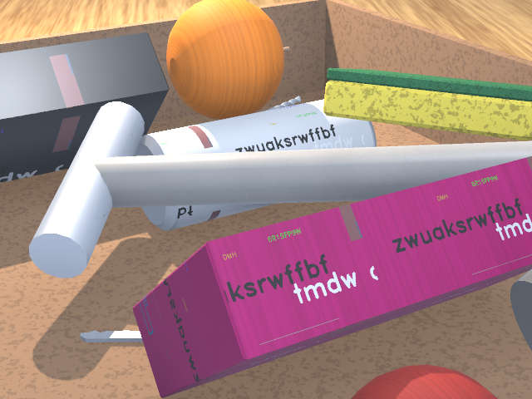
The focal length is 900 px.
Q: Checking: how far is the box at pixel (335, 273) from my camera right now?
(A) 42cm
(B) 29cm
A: (B)
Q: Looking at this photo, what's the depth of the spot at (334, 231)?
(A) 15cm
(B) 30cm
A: (B)
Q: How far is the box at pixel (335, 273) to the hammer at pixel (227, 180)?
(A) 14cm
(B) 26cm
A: (A)
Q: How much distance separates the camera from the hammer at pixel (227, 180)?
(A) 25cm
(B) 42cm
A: (B)
